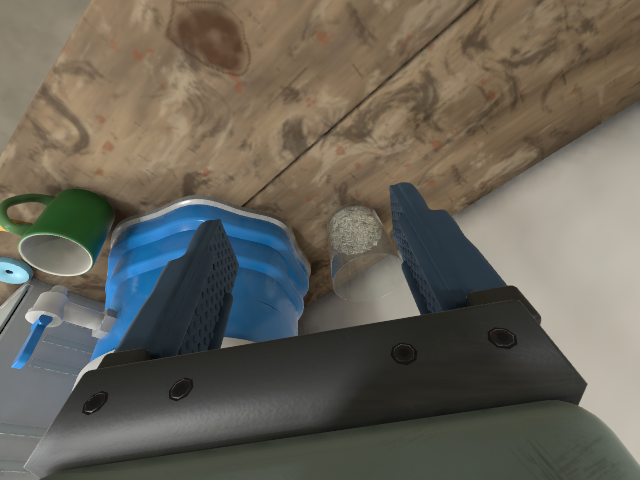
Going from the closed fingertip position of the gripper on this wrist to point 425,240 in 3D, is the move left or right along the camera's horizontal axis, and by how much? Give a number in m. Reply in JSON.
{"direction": "right", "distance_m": 0.039}

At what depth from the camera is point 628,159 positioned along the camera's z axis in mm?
444

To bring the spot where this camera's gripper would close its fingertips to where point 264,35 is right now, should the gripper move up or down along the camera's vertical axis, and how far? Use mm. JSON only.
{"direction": "up", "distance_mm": 217}

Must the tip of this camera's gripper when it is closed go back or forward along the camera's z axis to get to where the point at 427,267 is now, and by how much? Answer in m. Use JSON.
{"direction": "back", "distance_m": 0.059}

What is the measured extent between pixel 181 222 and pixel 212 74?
0.651ft

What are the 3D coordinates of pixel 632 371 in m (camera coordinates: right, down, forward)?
(0.332, 0.140, 0.342)

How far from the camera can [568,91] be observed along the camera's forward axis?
1.458 feet

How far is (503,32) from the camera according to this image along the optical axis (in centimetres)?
38.1

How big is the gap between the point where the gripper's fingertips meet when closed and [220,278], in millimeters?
47

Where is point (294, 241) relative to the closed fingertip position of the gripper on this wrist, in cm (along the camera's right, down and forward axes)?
(-3.9, 0.9, 40.5)

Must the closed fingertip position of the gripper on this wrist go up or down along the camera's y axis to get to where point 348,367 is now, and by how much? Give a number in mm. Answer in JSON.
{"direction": "down", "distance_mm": 29}

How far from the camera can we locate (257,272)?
46.2cm

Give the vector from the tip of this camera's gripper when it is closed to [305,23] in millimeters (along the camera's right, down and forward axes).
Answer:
(-11, -228, 195)

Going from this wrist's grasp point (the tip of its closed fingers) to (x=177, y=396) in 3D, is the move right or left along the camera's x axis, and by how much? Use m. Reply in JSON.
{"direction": "left", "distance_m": 0.022}

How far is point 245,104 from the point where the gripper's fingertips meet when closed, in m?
0.306

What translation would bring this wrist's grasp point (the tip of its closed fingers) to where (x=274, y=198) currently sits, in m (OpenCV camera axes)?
(-0.066, -0.059, 0.349)

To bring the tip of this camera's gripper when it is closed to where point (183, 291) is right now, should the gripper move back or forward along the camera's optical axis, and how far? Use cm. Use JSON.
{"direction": "back", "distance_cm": 4.7}

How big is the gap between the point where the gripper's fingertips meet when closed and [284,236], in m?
0.372

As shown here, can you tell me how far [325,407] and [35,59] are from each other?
139.3cm

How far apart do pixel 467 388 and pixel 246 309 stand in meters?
0.383
